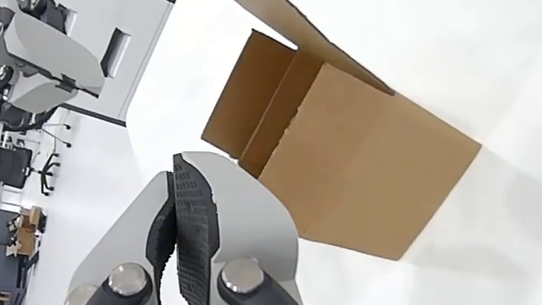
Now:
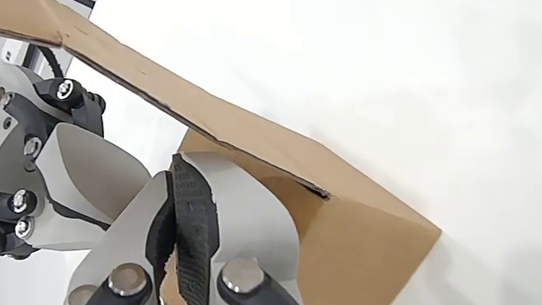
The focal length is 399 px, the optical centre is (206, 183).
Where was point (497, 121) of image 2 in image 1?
[536, 57]
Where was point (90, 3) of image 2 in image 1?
out of view
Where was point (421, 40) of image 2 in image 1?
[478, 2]
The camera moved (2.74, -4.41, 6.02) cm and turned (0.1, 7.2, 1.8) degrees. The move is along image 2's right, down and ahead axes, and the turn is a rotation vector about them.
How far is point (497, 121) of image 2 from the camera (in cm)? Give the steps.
Match in image 1: (536, 57)
Lens distortion: too large to triangulate
Estimated depth ≈ 14.9 cm
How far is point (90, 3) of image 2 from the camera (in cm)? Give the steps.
Match in image 1: out of view, so can't triangulate
Estimated depth ≈ 82.4 cm
